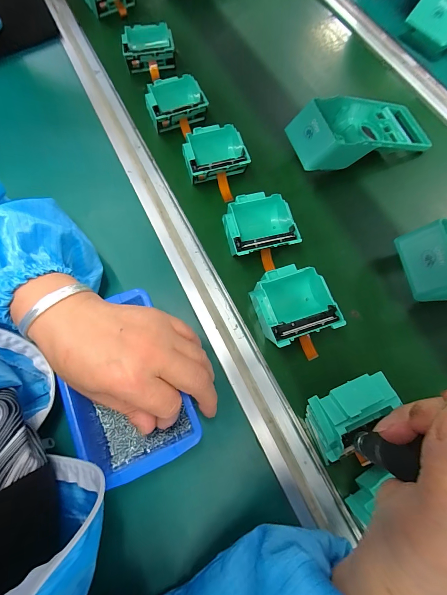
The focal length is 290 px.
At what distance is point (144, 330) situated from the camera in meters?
0.219

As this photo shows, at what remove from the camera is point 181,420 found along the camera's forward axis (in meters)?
0.270

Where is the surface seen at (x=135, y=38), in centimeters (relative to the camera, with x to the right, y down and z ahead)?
(-13.4, -39.3, 43.3)

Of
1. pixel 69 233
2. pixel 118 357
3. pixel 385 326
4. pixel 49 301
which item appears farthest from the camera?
pixel 385 326

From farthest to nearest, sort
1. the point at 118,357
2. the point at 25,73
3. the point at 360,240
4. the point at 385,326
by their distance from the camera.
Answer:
1. the point at 25,73
2. the point at 360,240
3. the point at 385,326
4. the point at 118,357

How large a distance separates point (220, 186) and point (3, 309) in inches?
10.57

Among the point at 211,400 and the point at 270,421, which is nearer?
the point at 211,400

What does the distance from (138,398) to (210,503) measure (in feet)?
0.476

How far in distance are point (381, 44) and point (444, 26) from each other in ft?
0.274

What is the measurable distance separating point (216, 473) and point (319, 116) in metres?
0.412

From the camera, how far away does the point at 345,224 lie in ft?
1.204

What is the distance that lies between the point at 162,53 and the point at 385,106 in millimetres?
330

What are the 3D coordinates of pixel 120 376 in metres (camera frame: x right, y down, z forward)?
(-0.071, 0.054, 0.197)

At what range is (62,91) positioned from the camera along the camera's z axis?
0.451 metres

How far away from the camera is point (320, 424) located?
0.243 meters

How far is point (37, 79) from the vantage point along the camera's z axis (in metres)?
0.455

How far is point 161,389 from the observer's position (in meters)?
0.211

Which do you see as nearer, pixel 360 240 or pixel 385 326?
pixel 385 326

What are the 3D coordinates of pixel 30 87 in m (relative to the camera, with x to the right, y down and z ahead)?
(-0.307, -0.335, 0.455)

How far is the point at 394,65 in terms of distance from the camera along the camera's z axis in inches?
18.06

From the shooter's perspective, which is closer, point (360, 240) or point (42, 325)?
point (42, 325)

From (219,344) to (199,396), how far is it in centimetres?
8.5

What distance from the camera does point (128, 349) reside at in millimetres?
208
